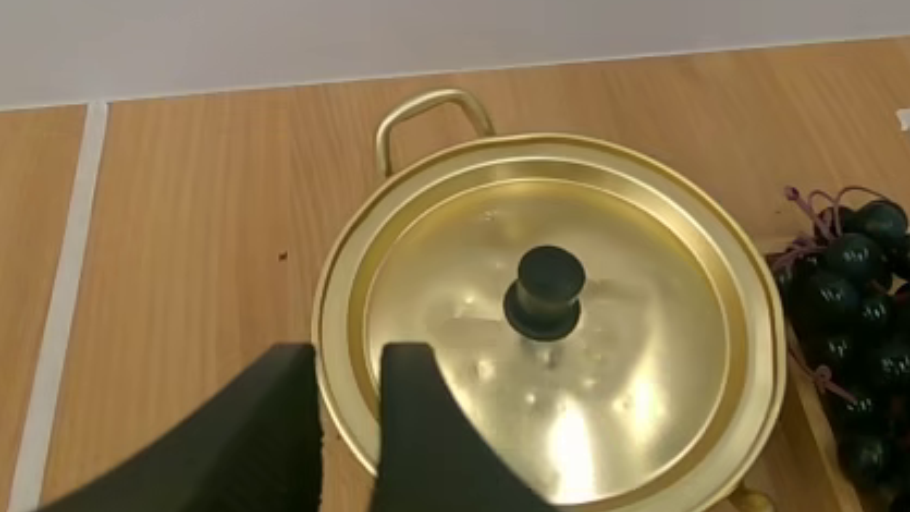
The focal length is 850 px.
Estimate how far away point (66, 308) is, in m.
0.403
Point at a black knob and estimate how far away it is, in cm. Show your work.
Location: (540, 299)
Edges: (537, 339), (551, 246)
Size in pixels = √((551 − 537)² + (339 − 246)²) = 94 px
Real size ≈ 3.3 cm
Depth = focal length × real size ÷ size in pixels = 850 × 3.3 ÷ 94 = 29.8 cm
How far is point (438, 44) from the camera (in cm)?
48.3
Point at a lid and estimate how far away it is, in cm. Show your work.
Location: (593, 303)
Edges: (333, 250), (777, 404)
Size in pixels = √((777 − 333)² + (404 − 250)²) = 470 px
Real size ≈ 17.0 cm
Depth = focal length × real size ÷ size in pixels = 850 × 17.0 ÷ 470 = 30.7 cm
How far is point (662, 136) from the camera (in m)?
0.463
